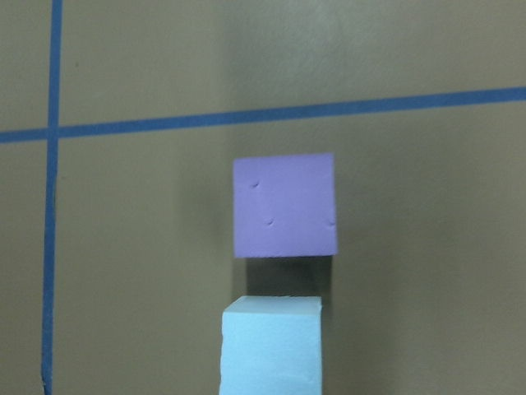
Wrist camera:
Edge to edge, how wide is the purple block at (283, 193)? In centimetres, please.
About 6.0 cm
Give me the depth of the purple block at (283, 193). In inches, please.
About 8.9 in
